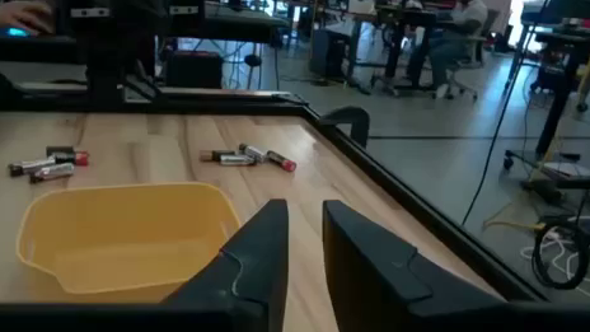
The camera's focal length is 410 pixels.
Question: From the wrist cam's point of view, where is the yellow tray at (116, 238) relative to the gripper's aim, horizontally and vertically? Reply in plain English.
Answer: Correction is 143 millimeters to the left and 149 millimeters down.

Question: What's the along-axis gap between the gripper tips and the yellow tray at (116, 238)? Reply in plain English.
Answer: That'd be 222 millimeters.

